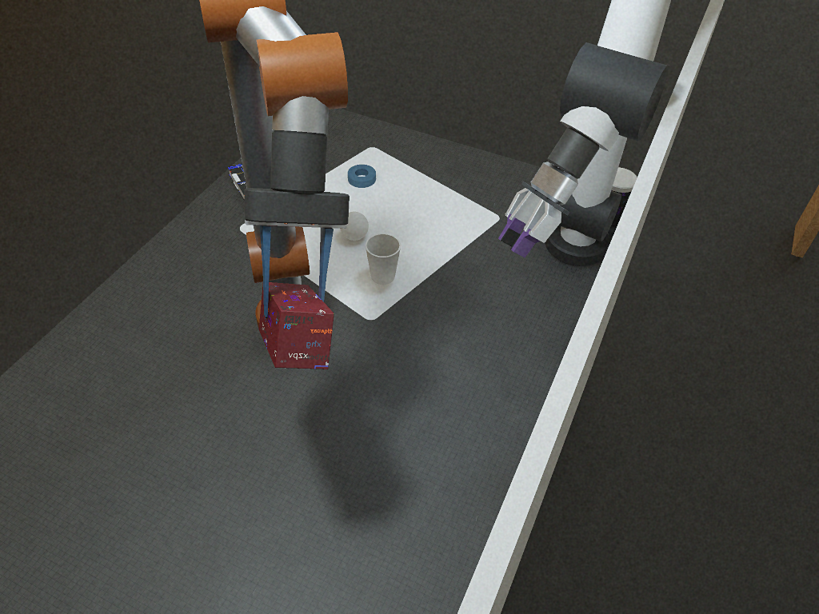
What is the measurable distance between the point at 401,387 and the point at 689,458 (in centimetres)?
115.6

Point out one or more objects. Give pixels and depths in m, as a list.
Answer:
- ball (356,226): 1.503 m
- box (296,327): 0.838 m

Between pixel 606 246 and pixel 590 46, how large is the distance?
0.63 meters

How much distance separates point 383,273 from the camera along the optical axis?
1426 millimetres

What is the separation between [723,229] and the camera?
2.73 metres

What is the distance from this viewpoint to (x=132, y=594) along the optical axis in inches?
40.06

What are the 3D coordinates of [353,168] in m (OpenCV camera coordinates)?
(-0.136, -0.336, 1.695)

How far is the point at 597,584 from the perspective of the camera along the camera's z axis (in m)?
1.78

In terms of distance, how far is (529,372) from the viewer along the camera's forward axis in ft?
4.31

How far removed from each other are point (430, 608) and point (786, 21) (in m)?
4.19

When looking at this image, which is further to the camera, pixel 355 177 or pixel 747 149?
pixel 747 149

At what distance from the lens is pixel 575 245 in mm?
1506

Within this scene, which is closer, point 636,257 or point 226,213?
point 226,213

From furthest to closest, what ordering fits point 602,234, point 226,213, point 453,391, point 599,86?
1. point 226,213
2. point 602,234
3. point 453,391
4. point 599,86

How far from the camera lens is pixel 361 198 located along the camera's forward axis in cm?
164.8

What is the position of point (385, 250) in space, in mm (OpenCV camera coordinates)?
(-51, -117, 1458)

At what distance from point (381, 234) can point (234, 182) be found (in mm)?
455

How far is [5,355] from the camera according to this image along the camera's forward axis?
221.3cm
